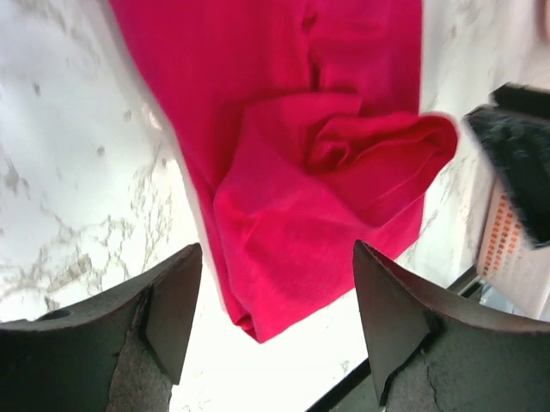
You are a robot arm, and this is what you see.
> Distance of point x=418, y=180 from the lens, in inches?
That's 10.0 in.
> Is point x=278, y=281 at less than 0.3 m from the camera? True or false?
True.
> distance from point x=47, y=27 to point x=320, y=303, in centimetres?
About 23.9 cm, straight-line.
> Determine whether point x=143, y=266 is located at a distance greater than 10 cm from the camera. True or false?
True.
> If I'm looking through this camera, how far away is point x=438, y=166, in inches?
Roughly 10.0 in from the viewpoint.
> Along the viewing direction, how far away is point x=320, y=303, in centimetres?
27.0 cm from the camera.
